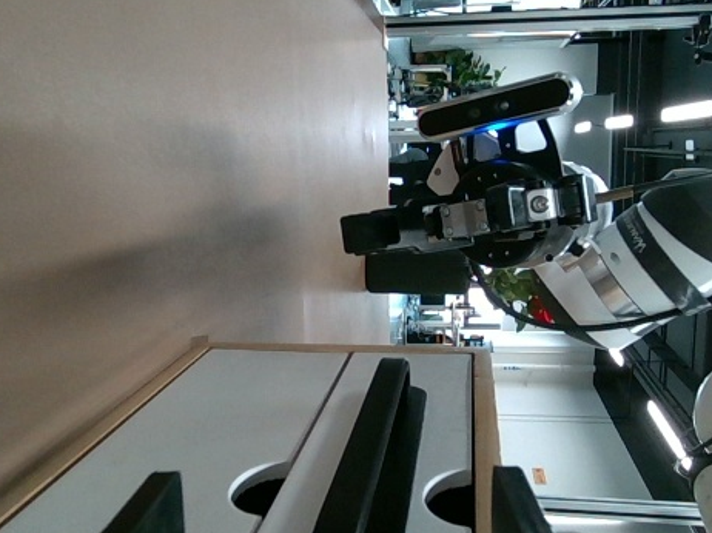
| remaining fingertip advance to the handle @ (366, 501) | 0.020 meters |
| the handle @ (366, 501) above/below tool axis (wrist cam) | 0.015 meters down |
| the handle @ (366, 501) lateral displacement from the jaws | 0.007 meters to the right |
